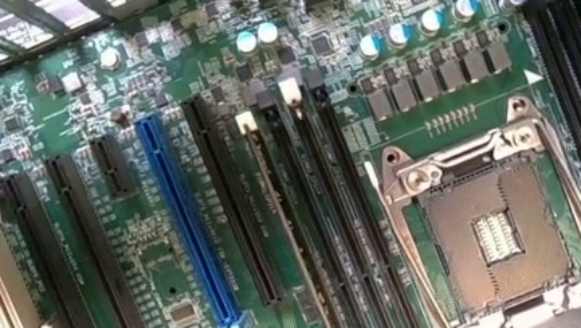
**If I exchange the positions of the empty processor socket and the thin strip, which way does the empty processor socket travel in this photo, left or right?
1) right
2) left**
2) left

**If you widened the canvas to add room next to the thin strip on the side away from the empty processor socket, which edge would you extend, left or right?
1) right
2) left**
2) left

